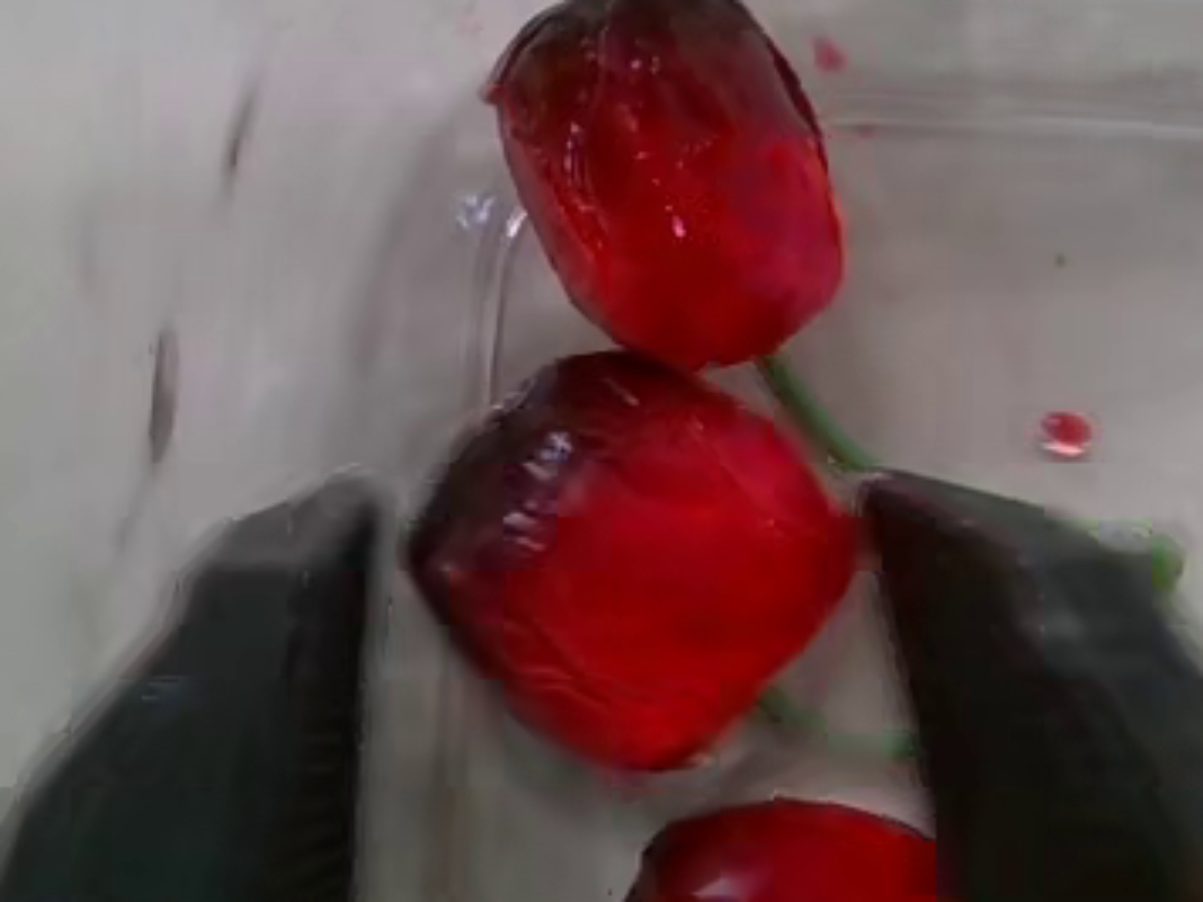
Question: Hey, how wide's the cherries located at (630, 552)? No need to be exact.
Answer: Around 0.03 meters, I'd say.

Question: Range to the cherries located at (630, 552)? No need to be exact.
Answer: Somewhere near 0.09 meters.

